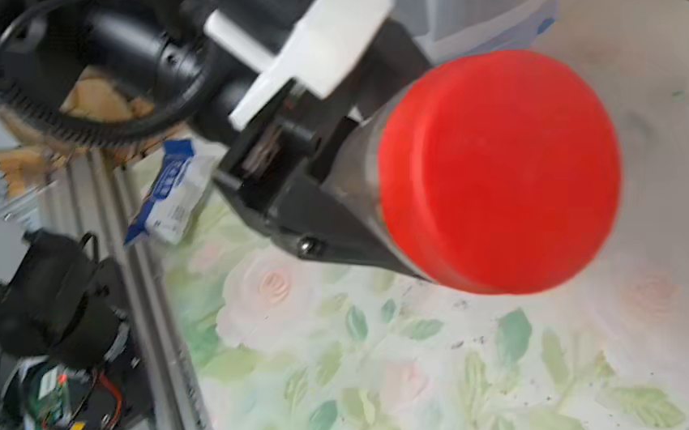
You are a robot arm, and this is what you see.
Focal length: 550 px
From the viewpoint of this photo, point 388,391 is 49.0 centimeters away.
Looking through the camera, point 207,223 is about 67.4 centimeters away.
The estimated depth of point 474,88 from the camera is 13.5 centimeters.
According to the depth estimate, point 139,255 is 68.2 centimeters from the camera.
